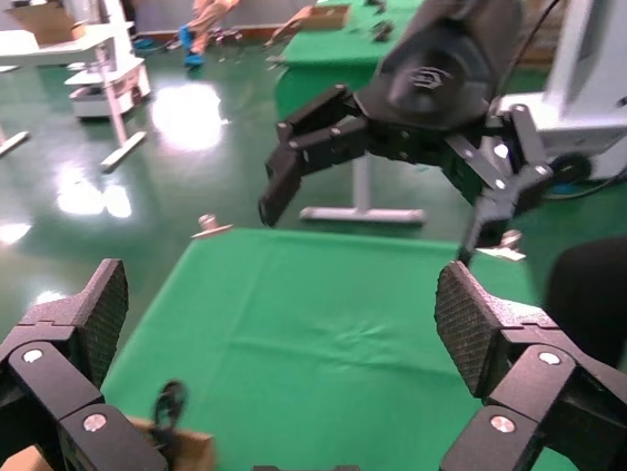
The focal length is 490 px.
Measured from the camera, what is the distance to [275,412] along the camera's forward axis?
61.1 cm

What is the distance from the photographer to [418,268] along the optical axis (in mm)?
843

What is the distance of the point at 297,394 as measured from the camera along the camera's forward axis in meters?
0.635

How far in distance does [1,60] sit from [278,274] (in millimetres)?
2537

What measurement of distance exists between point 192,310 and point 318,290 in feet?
0.684

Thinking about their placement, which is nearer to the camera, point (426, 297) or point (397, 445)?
point (397, 445)

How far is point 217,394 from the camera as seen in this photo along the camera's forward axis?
2.082 feet

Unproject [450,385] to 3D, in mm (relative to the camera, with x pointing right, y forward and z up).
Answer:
(176, 647, -195)

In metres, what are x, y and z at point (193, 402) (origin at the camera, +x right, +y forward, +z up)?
(-0.159, 0.623, -0.223)

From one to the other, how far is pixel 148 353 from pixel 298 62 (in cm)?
139.0

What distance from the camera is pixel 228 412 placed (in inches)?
24.07

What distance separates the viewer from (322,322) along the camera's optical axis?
0.741 metres

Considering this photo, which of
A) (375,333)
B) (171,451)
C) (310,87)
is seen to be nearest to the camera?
(171,451)

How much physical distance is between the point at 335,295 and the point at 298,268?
0.093 meters

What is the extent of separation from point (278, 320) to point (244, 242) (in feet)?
0.734

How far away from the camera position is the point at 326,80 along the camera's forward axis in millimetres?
1838

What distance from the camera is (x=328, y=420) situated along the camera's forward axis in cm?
60.4

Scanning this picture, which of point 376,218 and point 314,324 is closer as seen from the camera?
point 314,324

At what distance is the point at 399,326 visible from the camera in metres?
0.734

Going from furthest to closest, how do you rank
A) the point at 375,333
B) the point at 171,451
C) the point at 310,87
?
the point at 310,87 > the point at 375,333 > the point at 171,451

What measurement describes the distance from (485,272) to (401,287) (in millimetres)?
139

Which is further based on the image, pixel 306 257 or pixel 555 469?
pixel 306 257

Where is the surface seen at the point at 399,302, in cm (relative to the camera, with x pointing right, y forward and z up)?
(13.2, 77.6, -10.5)
